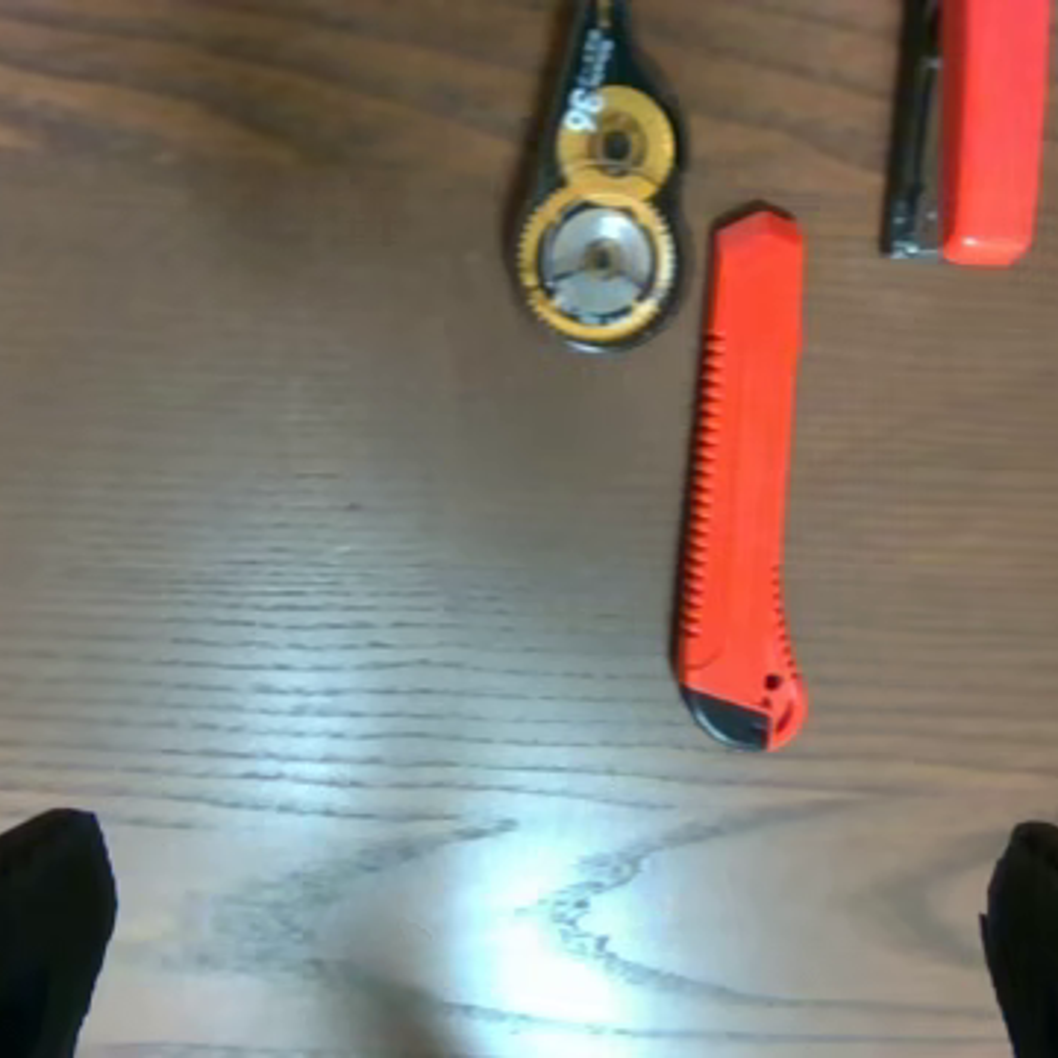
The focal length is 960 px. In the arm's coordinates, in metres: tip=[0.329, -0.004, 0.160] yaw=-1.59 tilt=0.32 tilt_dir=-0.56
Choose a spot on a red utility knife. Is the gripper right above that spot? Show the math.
Red utility knife: at (736, 671)
Where the gripper would land: (434, 540)
Gap right in the picture ≈ 0.083 m
Gap up in the picture ≈ -0.036 m
Picture right, in the arm's axes = (cos(yaw), sin(yaw)) = (cos(-1.59), sin(-1.59)) = (-0.019, -1.000)
Picture up, in the arm's axes = (-sin(yaw), cos(yaw)) = (1.000, -0.019)
Move = gap right · picture right + gap up · picture up = 0.083 · (-0.019, -1.000) + (-0.036) · (1.000, -0.019) = (-0.038, -0.082) m
New position = tip + move = (0.329, -0.004) + (-0.038, -0.082) = (0.291, -0.086) m
Distance to move = √((-0.038)² + (-0.082)²) = 0.090 m
Lined up (within 0.02 m)? 0.090 ≥ 0.02, so no
